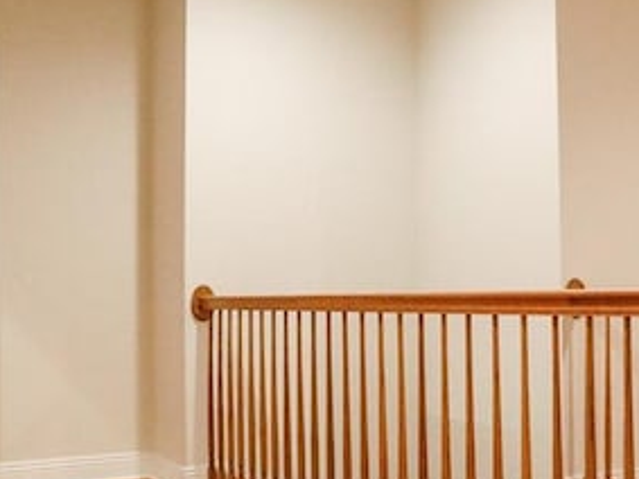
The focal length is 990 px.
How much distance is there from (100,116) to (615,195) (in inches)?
93.9

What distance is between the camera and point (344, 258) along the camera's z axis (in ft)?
15.2

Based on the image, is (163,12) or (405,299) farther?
(163,12)

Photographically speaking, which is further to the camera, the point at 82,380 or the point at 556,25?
the point at 82,380

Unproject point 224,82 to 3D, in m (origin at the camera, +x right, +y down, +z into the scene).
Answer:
(-0.40, -0.68, 4.45)

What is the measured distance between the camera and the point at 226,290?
4.42 metres

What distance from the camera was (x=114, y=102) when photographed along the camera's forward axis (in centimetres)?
482

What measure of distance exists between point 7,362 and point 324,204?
1543 millimetres

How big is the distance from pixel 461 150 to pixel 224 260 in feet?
3.79

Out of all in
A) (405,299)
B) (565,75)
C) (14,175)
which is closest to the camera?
(405,299)

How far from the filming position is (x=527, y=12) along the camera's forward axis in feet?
13.2

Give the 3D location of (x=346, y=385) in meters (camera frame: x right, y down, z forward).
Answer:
(0.09, 0.45, 3.10)

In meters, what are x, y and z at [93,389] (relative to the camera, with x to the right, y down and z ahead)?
(-1.01, 0.69, 4.71)

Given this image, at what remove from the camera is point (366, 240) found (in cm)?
468

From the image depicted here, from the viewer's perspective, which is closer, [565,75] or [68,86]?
[565,75]

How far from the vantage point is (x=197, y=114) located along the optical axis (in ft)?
14.4

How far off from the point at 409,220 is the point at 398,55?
0.80 meters

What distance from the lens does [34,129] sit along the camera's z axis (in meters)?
4.67

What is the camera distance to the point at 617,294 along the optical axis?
1.96 metres

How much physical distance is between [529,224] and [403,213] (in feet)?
3.01

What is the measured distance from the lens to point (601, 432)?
12.1ft

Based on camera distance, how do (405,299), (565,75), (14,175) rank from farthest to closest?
1. (14,175)
2. (565,75)
3. (405,299)

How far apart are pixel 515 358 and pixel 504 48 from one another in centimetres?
130
